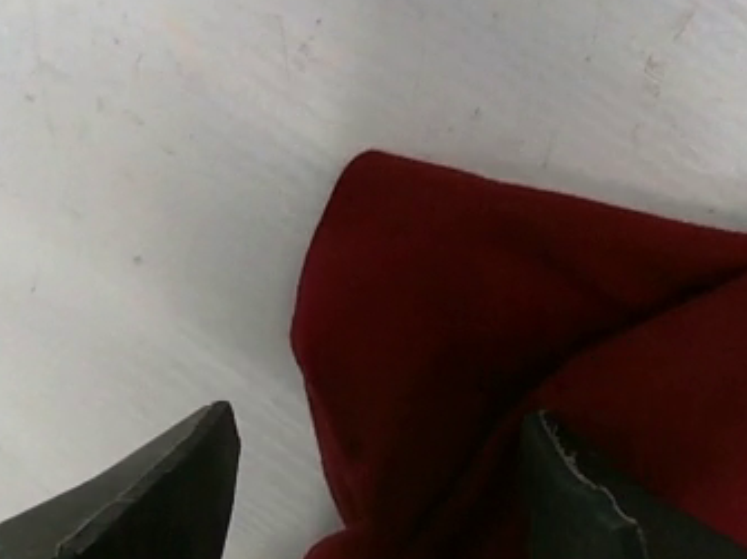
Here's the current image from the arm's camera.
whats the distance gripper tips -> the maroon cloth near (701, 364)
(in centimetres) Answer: About 5.4 centimeters from the maroon cloth near (701, 364).
